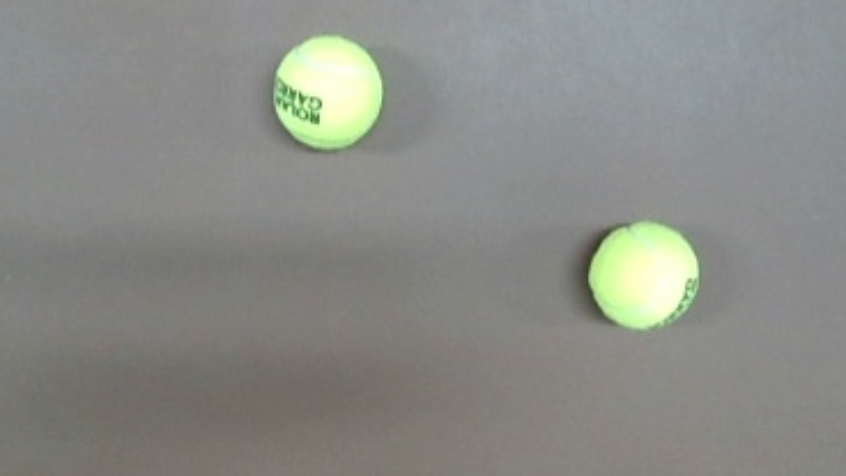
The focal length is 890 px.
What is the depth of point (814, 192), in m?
0.593
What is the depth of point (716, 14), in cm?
57.8
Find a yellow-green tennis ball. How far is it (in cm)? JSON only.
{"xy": [327, 79], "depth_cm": 52.8}
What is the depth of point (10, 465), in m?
0.630
